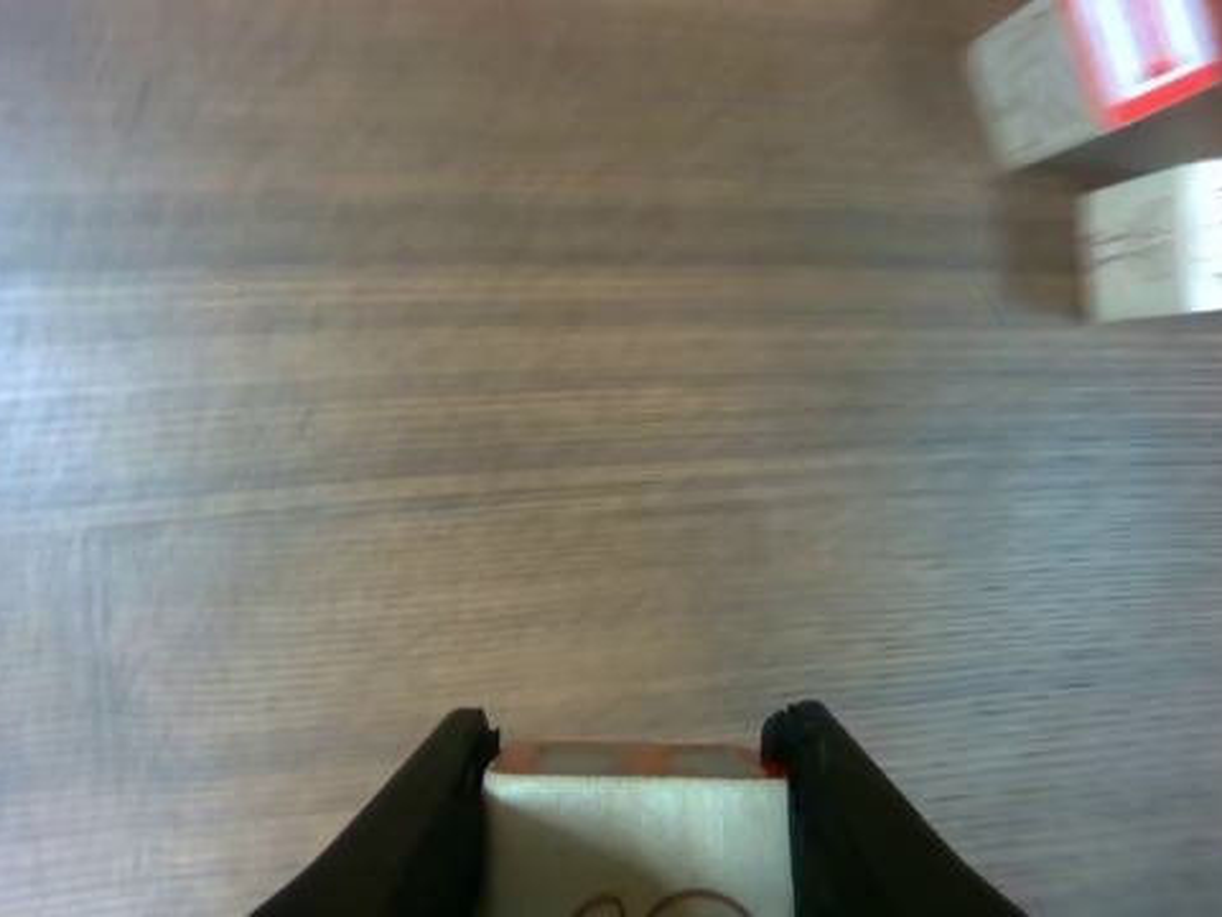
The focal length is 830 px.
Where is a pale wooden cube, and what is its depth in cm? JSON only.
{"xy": [1197, 230], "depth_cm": 16.6}
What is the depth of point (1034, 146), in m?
0.181
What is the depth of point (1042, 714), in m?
0.203
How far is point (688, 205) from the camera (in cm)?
17.5
